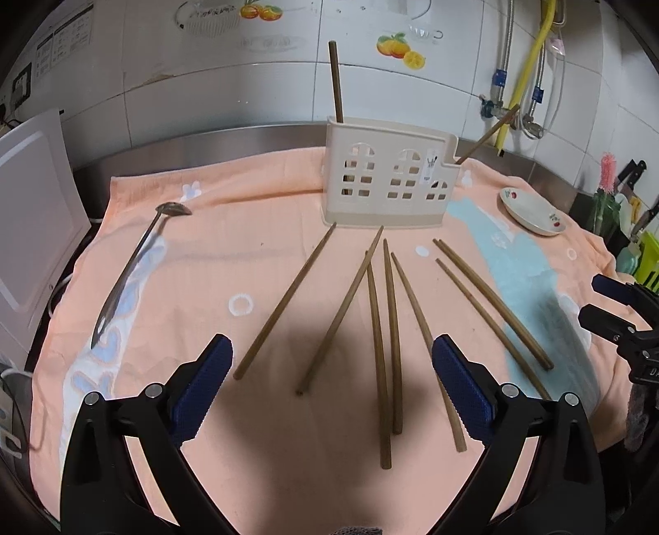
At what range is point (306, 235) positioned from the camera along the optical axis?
32.6cm

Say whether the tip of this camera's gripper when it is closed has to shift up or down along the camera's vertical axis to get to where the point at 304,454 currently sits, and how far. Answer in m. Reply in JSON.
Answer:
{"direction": "down", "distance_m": 0.099}

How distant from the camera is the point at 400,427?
159 millimetres

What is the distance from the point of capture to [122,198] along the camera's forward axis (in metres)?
0.320

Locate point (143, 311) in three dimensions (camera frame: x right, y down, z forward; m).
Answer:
(-0.191, 0.047, 0.203)

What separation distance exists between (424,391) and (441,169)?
274mm

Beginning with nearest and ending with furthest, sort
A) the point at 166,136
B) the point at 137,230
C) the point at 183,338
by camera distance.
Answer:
the point at 183,338, the point at 137,230, the point at 166,136

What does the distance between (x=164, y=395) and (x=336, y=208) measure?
0.302 m

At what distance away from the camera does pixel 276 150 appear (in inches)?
14.78

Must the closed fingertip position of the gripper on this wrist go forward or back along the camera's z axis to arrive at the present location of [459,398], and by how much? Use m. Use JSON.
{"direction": "back", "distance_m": 0.054}

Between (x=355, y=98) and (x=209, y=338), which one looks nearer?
(x=209, y=338)

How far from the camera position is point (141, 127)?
29.0cm

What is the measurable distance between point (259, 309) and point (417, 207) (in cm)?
25.3

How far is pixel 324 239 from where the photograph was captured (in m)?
0.318

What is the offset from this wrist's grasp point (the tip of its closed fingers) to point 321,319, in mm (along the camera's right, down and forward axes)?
(-10, 15, 102)

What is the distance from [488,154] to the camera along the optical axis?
0.470 meters

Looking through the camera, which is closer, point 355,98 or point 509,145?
point 355,98

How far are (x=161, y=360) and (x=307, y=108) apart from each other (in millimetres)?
409

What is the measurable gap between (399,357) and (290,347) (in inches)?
3.75

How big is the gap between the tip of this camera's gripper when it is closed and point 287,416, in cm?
9.1

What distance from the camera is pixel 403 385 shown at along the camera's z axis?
18.8cm

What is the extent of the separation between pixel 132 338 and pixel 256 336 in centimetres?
13.2

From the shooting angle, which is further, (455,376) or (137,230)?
(137,230)

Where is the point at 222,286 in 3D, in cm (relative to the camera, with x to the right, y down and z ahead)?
(-11.5, 2.2, 24.8)

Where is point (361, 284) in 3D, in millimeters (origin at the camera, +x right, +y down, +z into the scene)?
(31, 21, 270)

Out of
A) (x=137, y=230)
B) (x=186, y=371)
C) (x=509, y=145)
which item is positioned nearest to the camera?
(x=186, y=371)

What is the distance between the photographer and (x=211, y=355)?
0.086m
